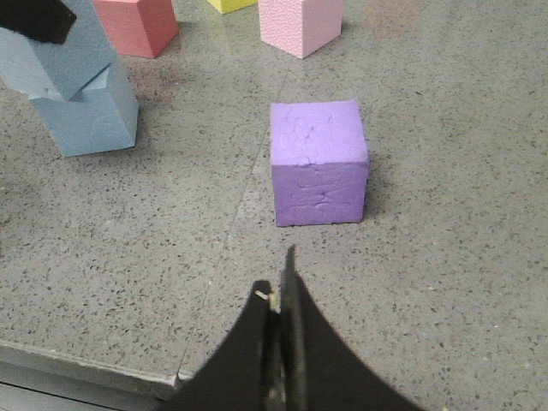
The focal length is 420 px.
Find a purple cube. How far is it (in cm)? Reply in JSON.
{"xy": [320, 156], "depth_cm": 25.0}
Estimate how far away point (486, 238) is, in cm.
27.2
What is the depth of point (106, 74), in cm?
32.3
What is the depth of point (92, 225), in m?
0.304
